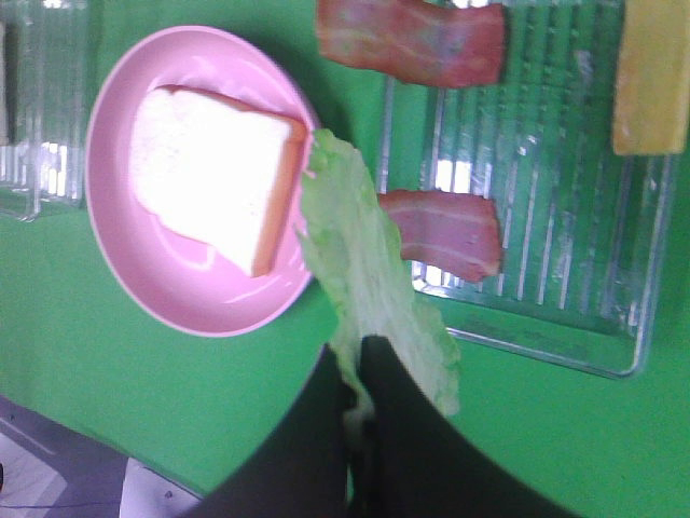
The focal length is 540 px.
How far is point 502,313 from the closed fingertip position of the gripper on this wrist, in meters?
0.215

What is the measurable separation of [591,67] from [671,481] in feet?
0.723

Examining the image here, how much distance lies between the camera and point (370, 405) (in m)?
0.092

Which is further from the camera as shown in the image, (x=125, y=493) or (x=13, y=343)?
(x=125, y=493)

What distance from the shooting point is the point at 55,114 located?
46.1 cm

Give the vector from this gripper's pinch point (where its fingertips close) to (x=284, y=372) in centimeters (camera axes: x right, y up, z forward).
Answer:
(-4.4, -6.5, 26.8)

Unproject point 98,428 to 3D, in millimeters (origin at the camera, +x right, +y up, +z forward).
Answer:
(-218, -169, 483)

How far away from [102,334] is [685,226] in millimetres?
435

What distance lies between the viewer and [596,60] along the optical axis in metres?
0.280

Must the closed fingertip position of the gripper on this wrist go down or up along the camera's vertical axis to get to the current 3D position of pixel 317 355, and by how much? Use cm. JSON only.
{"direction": "down", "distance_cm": 5.0}

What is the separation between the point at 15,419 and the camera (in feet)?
3.484

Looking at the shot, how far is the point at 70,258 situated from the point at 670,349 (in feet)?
1.489

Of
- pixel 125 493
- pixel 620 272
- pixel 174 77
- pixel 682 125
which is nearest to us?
pixel 682 125

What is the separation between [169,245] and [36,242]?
0.167 m

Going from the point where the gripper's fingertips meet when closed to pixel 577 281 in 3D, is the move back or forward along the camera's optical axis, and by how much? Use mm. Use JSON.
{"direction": "forward", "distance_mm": 172}

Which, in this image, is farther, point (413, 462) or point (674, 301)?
point (674, 301)

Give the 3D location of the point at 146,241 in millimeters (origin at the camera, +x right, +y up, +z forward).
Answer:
(-153, -2, 417)

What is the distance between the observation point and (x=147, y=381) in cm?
45.1

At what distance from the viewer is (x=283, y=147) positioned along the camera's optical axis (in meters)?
0.337

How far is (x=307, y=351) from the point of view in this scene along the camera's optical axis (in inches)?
14.89

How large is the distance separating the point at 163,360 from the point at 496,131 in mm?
313

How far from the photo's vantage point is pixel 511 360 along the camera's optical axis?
316mm

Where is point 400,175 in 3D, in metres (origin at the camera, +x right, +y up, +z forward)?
(0.035, 0.039, 0.333)

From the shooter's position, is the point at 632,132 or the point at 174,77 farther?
the point at 174,77

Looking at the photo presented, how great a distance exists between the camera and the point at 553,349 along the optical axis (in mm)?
304

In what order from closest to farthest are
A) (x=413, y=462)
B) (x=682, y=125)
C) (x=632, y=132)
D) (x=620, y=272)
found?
(x=413, y=462), (x=682, y=125), (x=632, y=132), (x=620, y=272)

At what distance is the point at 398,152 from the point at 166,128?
6.40 inches
